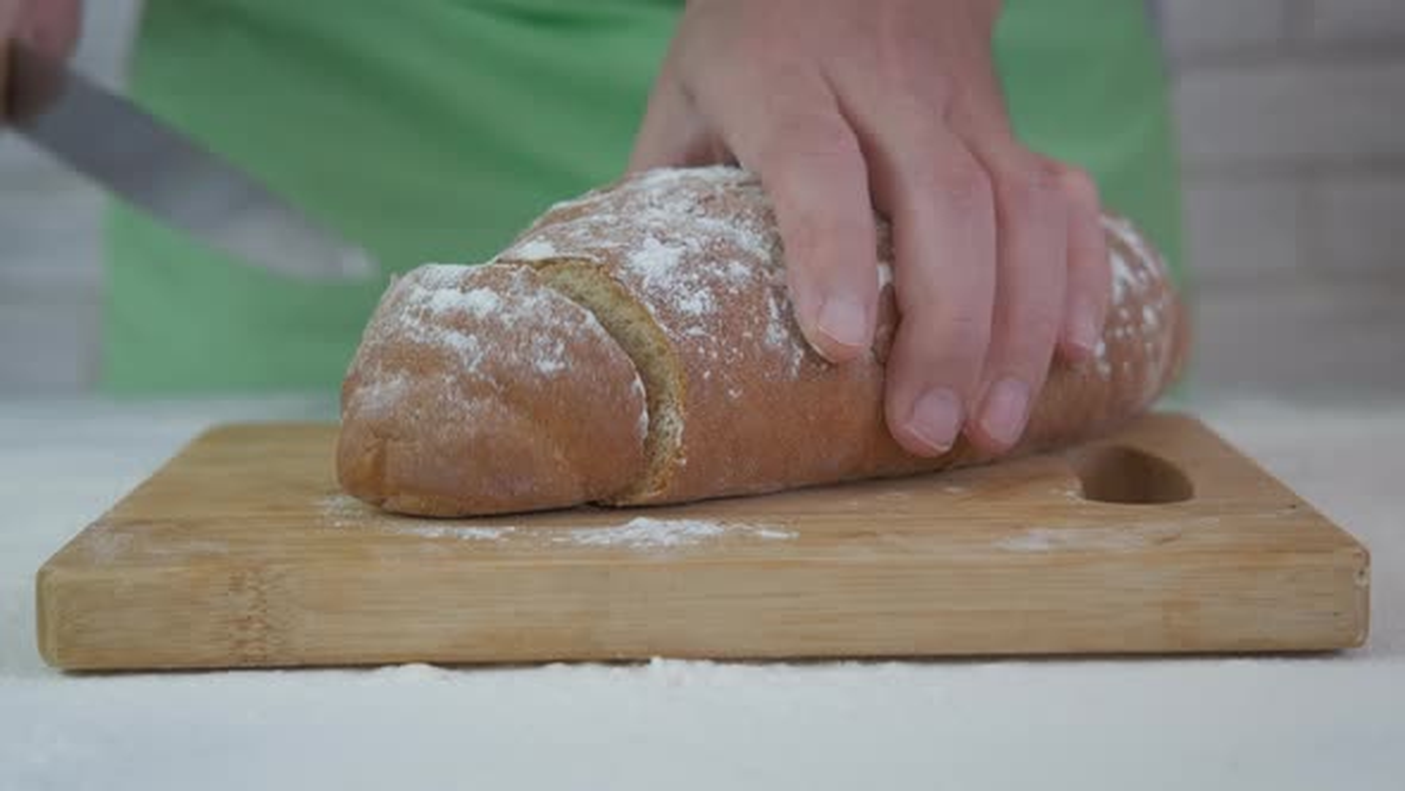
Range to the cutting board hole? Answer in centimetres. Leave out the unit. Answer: 81.2
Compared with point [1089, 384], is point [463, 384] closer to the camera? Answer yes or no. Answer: yes
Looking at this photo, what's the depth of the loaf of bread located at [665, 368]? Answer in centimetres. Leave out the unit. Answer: 71.0
